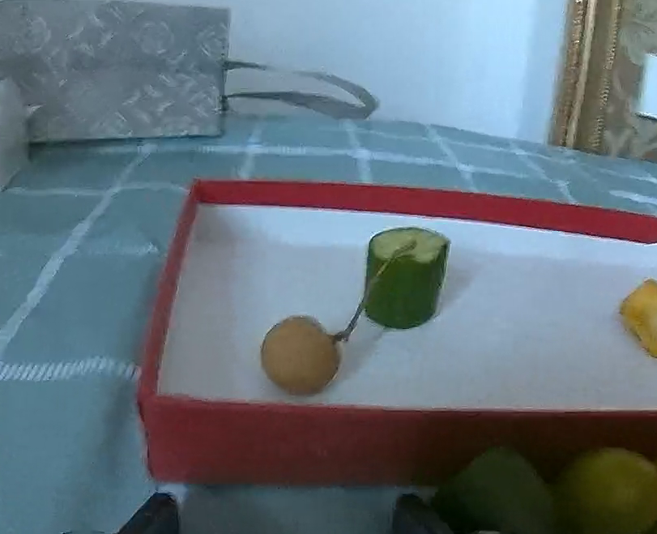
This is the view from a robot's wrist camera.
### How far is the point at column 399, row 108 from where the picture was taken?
About 835 millimetres from the camera.

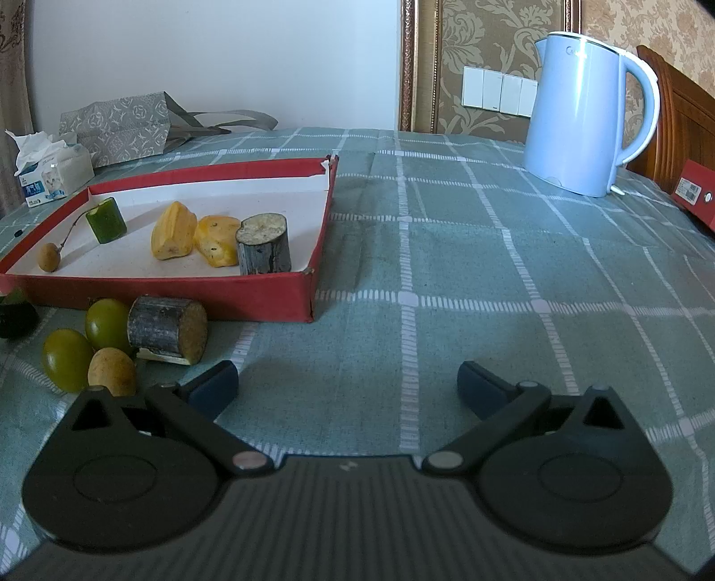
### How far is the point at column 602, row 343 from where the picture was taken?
About 166 millimetres from the camera.

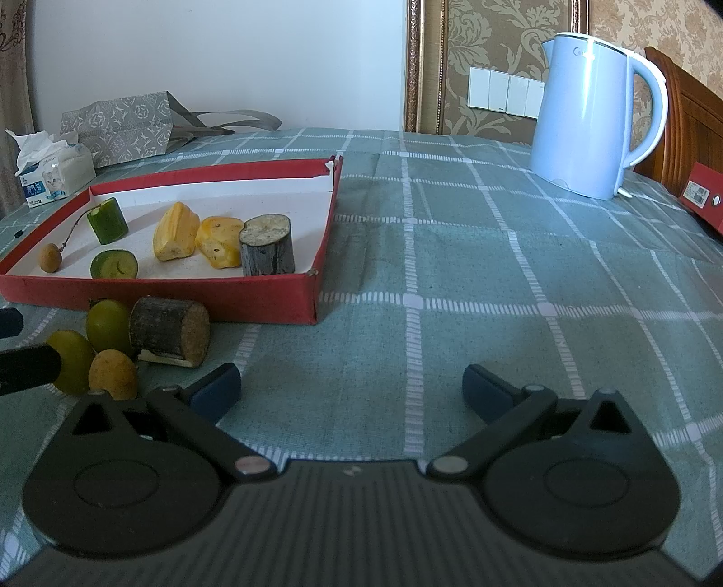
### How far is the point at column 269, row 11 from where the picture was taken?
About 575 millimetres from the camera.

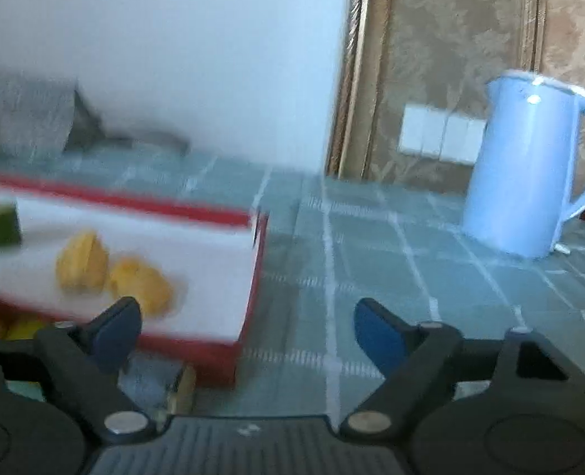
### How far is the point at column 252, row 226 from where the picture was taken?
About 386 millimetres from the camera.

